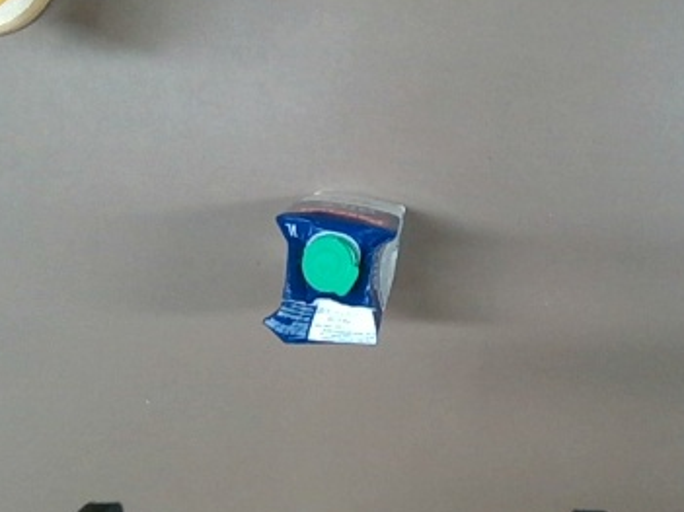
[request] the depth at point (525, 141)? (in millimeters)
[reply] 603 millimeters
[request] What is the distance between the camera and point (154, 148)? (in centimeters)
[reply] 63.0 centimeters
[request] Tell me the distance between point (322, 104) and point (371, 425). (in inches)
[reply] 10.7 inches
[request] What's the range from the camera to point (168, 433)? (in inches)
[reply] 26.1 inches
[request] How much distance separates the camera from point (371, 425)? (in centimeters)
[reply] 64.6 centimeters
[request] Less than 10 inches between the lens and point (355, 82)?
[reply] no
